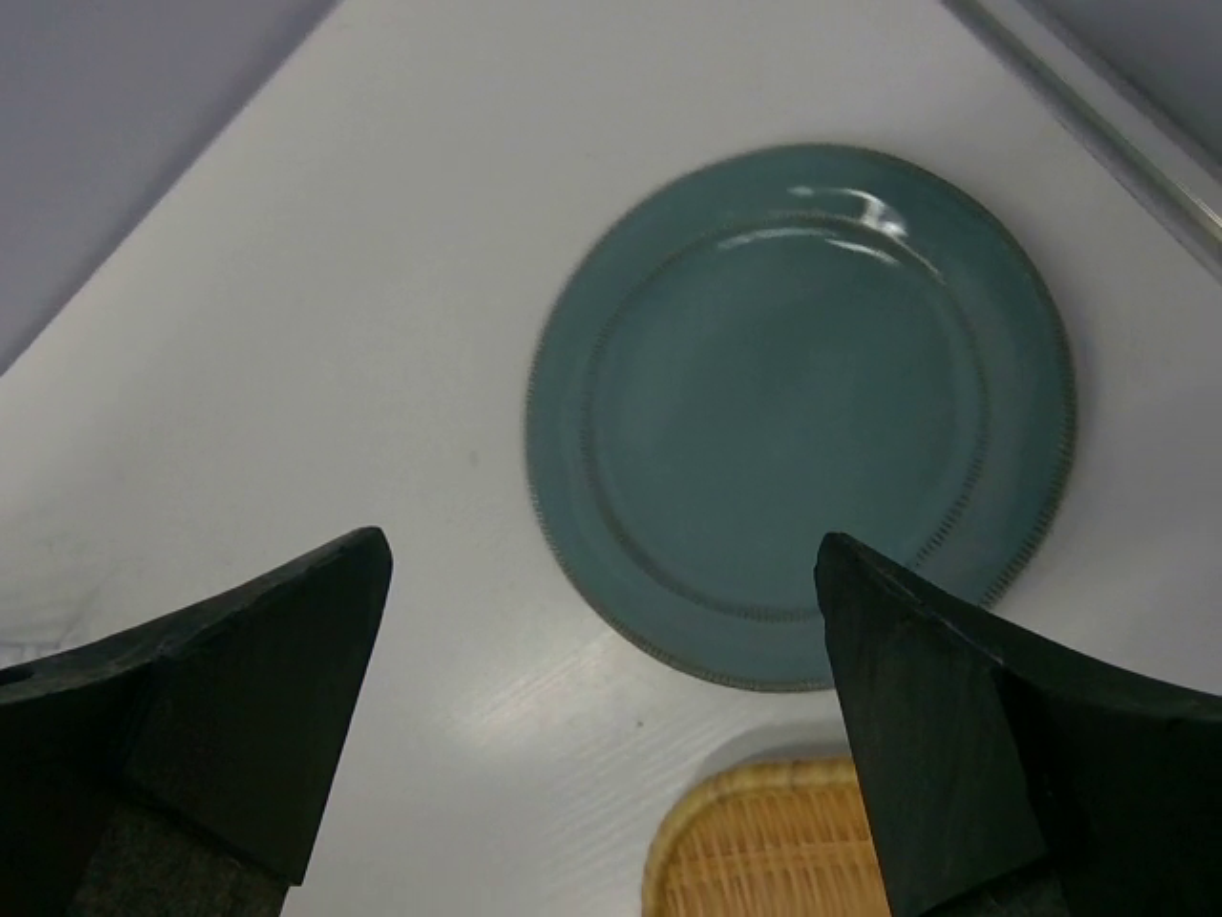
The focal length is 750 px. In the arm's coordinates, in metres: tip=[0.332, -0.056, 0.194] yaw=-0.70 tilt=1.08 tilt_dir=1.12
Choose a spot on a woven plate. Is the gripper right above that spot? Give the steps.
Woven plate: at (770, 839)
Going straight down, the gripper lands at: (795, 558)
Gap right in the image ≈ -0.011 m
Gap up in the image ≈ -0.108 m
Image right, in the arm's axes = (cos(yaw), sin(yaw)) = (cos(-0.70), sin(-0.70)) = (0.765, -0.644)
Image up, in the arm's axes = (-sin(yaw), cos(yaw)) = (0.644, 0.765)
Move = gap right × image right + gap up × image up = -0.011 × (0.765, -0.644) + (-0.108) × (0.644, 0.765) = (-0.078, -0.076) m
New position = tip + move = (0.332, -0.056) + (-0.078, -0.076) = (0.254, -0.132) m
Length of the move = √((-0.078)² + (-0.076)²) = 0.109 m
Lined up (within 0.02 m)? 0.109 ≥ 0.02, so no
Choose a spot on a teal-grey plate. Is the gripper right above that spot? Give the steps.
Teal-grey plate: at (808, 344)
Going straight down, the gripper lands at: (795, 558)
Gap right in the image ≈ 0.008 m
Gap up in the image ≈ 0.087 m
Image right, in the arm's axes = (cos(yaw), sin(yaw)) = (cos(-0.70), sin(-0.70)) = (0.765, -0.644)
Image up, in the arm's axes = (-sin(yaw), cos(yaw)) = (0.644, 0.765)
Move = gap right × image right + gap up × image up = 0.008 × (0.765, -0.644) + 0.087 × (0.644, 0.765) = (0.062, 0.061) m
New position = tip + move = (0.332, -0.056) + (0.062, 0.061) = (0.394, 0.005) m
Length of the move = √(0.062² + 0.061²) = 0.087 m
Lined up (within 0.02 m)? 0.087 ≥ 0.02, so no
